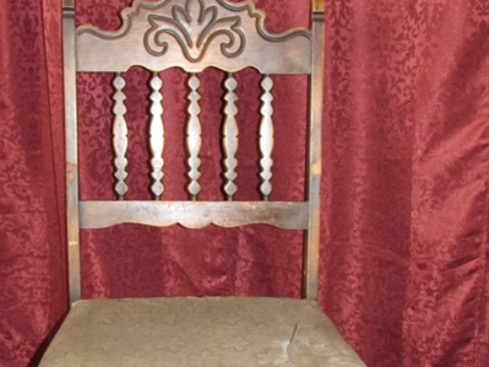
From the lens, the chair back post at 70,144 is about 192 centimetres away.
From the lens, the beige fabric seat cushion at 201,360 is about 168 centimetres away.
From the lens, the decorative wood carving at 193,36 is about 191 centimetres away.
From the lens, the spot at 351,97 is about 207 centimetres away.
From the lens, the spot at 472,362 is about 216 centimetres away.
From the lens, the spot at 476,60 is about 200 centimetres away.
